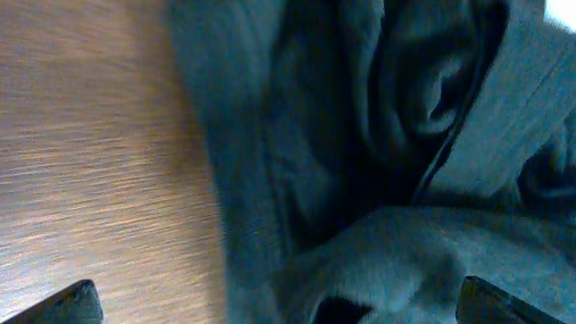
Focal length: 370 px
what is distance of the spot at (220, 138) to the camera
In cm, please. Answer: Roughly 13.4 centimetres
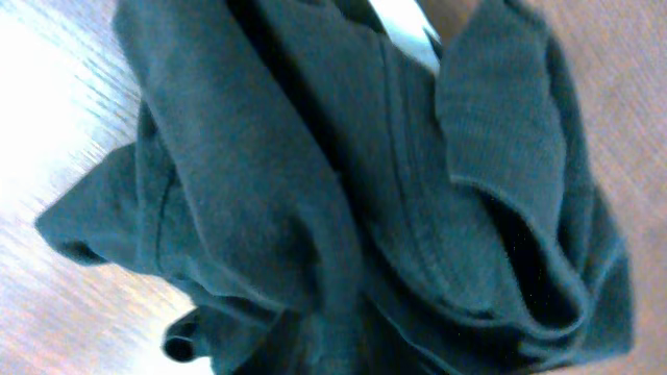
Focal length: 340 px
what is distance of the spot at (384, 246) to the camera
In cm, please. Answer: Roughly 10.7 centimetres
